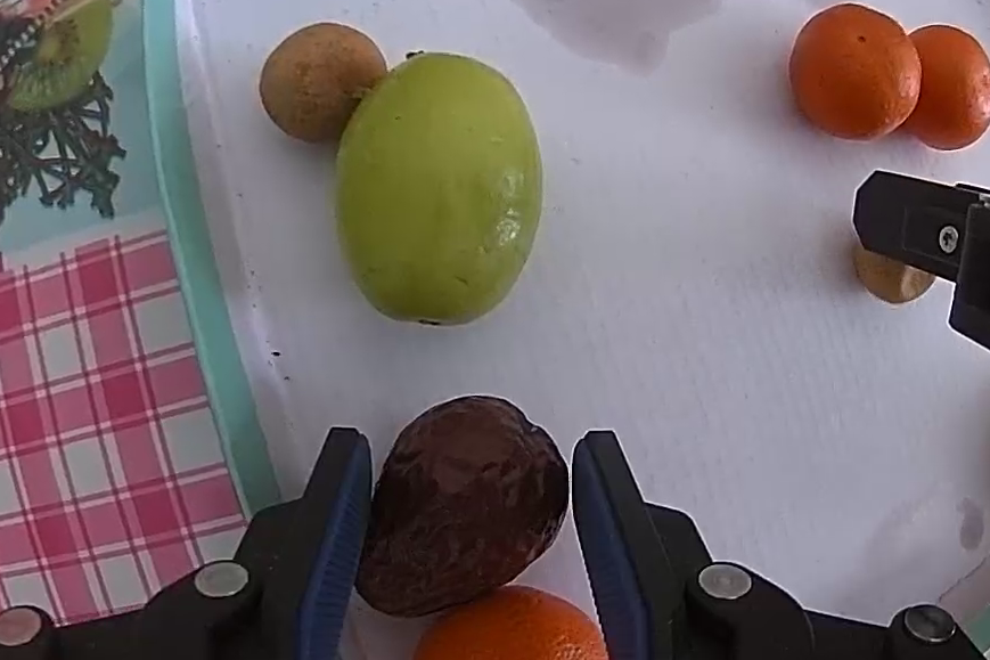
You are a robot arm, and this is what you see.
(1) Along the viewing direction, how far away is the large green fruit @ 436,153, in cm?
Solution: Approx. 11.7 centimeters.
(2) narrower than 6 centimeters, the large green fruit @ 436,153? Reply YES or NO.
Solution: YES.
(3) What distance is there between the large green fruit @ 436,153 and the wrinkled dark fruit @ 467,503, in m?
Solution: Approx. 0.059 meters.
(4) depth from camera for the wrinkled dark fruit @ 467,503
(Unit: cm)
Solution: Approx. 11.1 centimeters.
